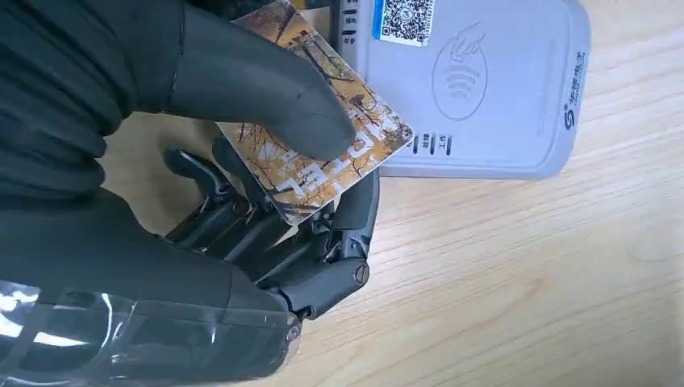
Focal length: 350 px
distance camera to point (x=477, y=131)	15 cm
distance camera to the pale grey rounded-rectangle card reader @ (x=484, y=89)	15 cm
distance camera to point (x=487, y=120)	15 cm
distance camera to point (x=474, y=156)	16 cm
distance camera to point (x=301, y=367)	19 cm
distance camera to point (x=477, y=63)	15 cm
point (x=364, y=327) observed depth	19 cm
